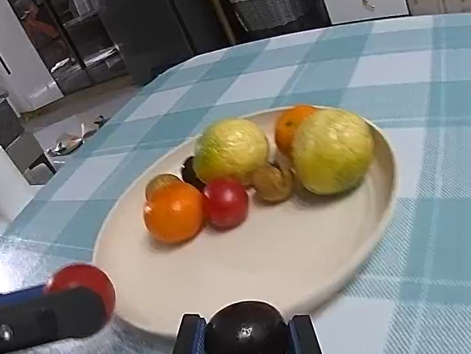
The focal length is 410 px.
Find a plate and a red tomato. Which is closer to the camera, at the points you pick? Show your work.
Plate: at (294, 253), depth ≈ 22.4 cm
Red tomato: at (223, 196), depth ≈ 24.7 cm
Comparison: 22.4 < 24.7
Closer to the camera: plate
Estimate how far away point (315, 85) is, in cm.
37.6
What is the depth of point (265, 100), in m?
0.393
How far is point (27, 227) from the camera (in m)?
0.397
